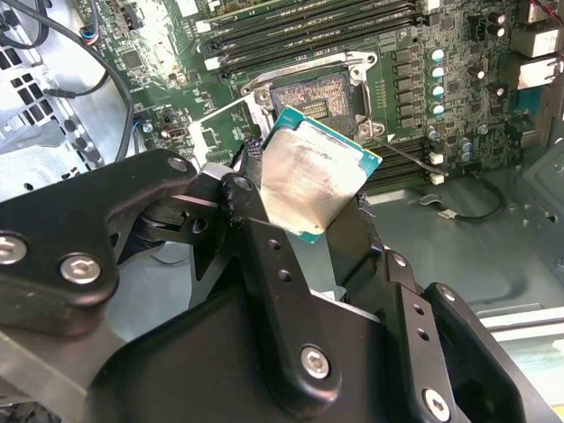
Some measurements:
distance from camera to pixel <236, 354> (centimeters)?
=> Approx. 6.4 centimeters.
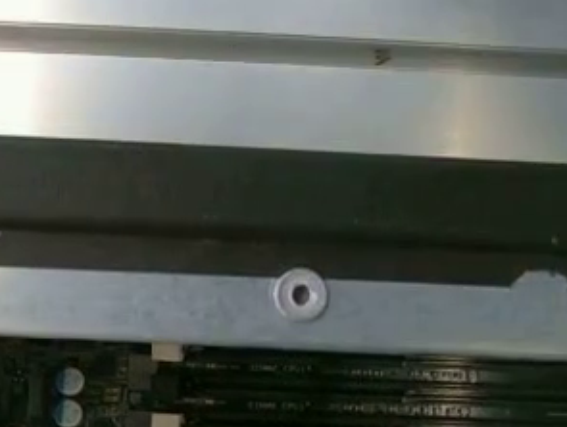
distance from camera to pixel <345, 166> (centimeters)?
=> Approx. 7.4 centimeters.
